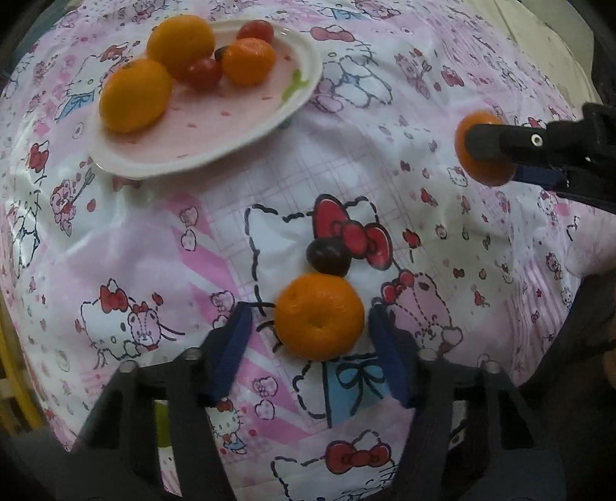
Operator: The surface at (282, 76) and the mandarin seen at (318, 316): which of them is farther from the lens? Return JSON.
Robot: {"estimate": "surface at (282, 76)"}
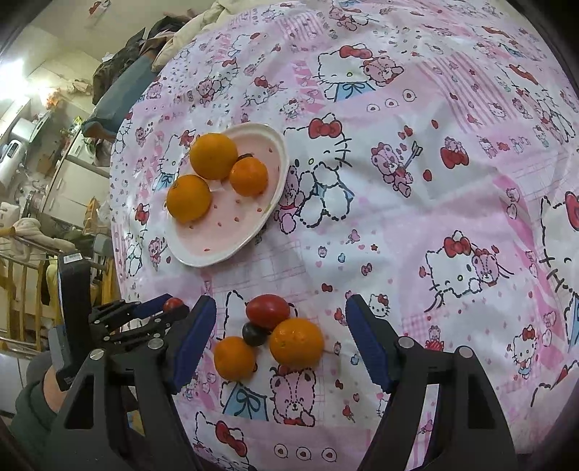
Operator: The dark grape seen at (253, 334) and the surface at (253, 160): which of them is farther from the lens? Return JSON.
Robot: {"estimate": "surface at (253, 160)"}
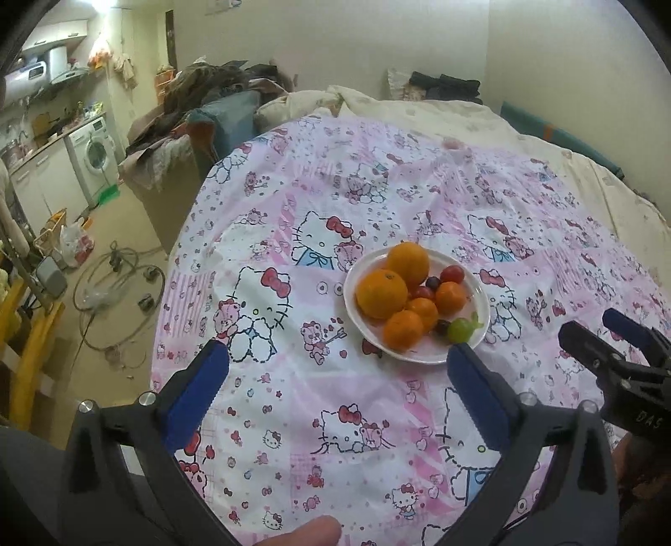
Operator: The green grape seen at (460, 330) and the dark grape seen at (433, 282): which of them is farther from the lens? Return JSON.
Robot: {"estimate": "dark grape"}
